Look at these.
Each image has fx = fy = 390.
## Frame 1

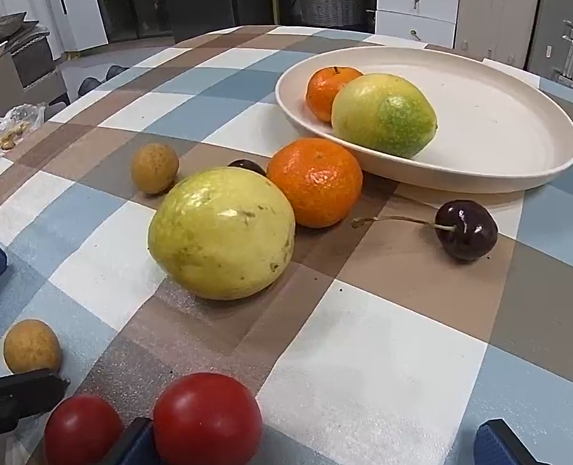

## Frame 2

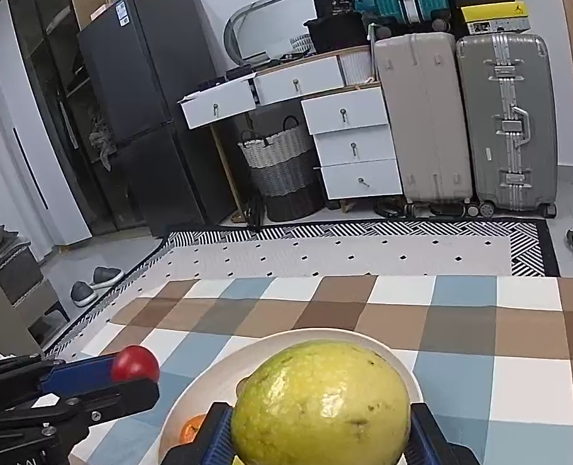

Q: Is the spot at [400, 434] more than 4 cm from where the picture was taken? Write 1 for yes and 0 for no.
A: 1
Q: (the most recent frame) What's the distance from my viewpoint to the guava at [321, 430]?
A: 9.0 cm
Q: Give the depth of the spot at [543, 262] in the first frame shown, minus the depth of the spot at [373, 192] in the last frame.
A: -167.8 cm
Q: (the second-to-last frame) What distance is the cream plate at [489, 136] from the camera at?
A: 25.4 cm
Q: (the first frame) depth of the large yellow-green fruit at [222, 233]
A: 13.5 cm
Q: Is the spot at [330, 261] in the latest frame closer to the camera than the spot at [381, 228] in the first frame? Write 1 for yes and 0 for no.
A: 0
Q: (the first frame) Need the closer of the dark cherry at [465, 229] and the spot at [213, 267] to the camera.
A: the spot at [213, 267]
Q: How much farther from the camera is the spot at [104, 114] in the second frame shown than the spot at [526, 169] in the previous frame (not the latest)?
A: 216.5 cm
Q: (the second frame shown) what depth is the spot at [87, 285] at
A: 209.4 cm
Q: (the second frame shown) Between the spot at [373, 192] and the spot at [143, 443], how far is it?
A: 167.6 cm
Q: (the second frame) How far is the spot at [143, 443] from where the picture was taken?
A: 31.8 cm
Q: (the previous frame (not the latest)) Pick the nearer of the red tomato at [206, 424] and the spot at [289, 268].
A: the red tomato at [206, 424]
